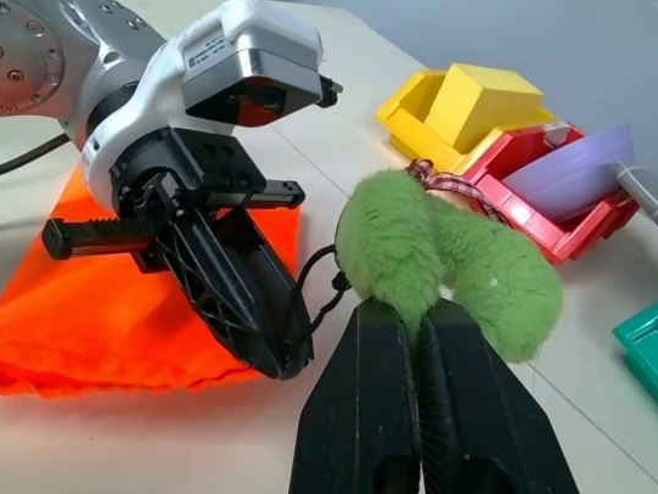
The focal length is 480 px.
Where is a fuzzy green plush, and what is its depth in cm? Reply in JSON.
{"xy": [405, 242], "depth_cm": 9.6}
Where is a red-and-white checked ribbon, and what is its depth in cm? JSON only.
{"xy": [422, 169], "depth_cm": 43.7}
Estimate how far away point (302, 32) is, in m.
0.178
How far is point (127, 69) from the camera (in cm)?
20.7
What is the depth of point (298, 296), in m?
0.193
